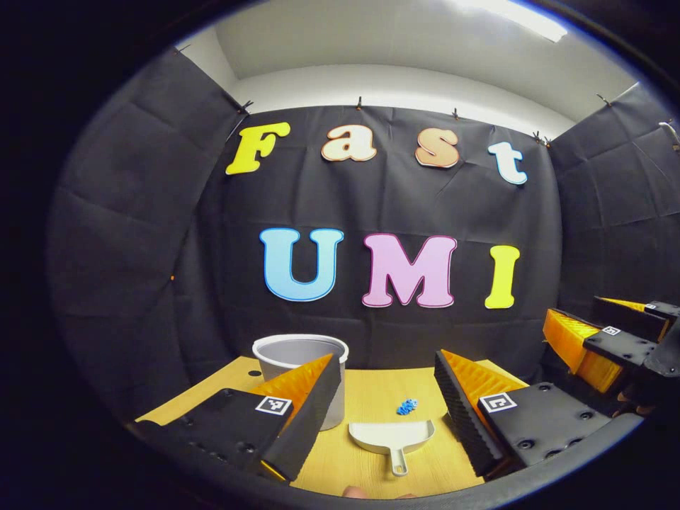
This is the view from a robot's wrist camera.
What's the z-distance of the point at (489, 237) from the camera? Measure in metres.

Roughly 0.579 m

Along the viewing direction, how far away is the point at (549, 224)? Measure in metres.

Roughly 0.532 m

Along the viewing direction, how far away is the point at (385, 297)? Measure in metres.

Roughly 0.598 m

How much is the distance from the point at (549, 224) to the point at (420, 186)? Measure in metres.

Roughly 0.506 m

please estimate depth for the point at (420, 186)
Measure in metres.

Roughly 0.598 m

